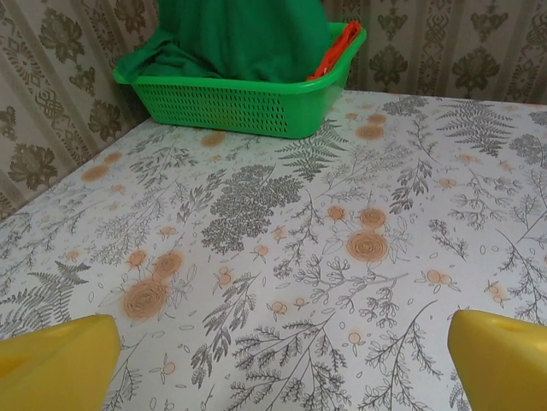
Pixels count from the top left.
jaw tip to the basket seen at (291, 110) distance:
37.9 centimetres
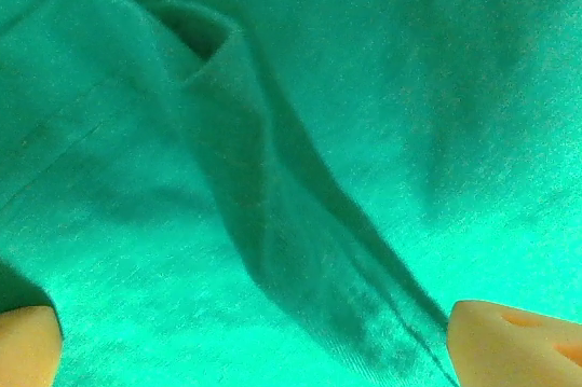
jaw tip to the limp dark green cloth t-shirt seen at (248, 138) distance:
4.2 centimetres
